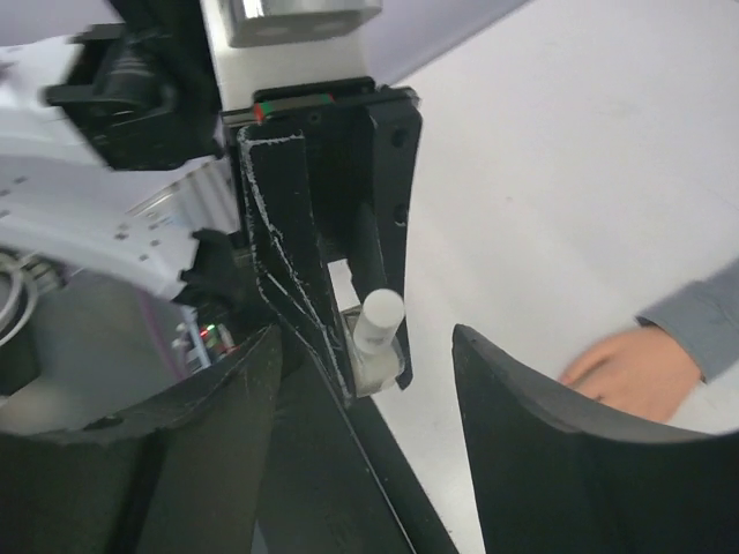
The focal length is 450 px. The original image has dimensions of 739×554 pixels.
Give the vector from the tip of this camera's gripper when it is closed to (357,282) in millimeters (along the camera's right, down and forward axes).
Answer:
(-5, -18, 60)

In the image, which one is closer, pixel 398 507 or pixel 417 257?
pixel 398 507

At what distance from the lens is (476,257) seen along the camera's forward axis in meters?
0.538

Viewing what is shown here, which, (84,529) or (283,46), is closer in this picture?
(84,529)

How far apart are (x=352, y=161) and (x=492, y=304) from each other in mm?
364

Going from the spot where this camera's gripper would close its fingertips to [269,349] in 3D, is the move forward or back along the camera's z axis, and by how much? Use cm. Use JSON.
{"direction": "back", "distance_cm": 2.1}

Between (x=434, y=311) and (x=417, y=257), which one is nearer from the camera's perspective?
(x=434, y=311)

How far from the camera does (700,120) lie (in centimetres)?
54.0

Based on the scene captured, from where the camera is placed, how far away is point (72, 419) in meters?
0.577

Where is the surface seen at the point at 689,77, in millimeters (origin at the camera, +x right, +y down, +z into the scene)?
(410, -264, 573)

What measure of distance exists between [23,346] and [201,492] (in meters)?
0.726

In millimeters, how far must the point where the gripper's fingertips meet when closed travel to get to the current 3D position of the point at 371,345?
31

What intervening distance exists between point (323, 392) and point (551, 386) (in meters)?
0.437

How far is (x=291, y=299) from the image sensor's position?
0.183 m

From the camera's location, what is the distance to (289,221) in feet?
0.548

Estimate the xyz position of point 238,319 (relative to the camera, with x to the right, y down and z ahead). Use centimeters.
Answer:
(-15.4, 4.2, 52.3)

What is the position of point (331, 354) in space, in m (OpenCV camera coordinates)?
(-0.016, 0.030, 0.187)

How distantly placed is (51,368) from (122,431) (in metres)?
0.699

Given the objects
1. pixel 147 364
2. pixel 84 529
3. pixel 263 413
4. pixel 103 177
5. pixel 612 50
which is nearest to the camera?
pixel 84 529

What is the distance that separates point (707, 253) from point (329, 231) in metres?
0.453

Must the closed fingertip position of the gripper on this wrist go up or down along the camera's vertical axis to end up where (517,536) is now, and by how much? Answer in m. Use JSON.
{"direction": "down", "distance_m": 0.031}

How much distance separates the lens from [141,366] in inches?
23.12

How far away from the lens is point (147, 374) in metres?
0.579

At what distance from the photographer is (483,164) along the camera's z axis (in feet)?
1.960

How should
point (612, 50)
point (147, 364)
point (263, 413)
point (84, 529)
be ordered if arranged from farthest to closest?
point (612, 50) → point (147, 364) → point (263, 413) → point (84, 529)

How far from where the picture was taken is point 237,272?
1.501 feet

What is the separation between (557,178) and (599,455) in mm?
562
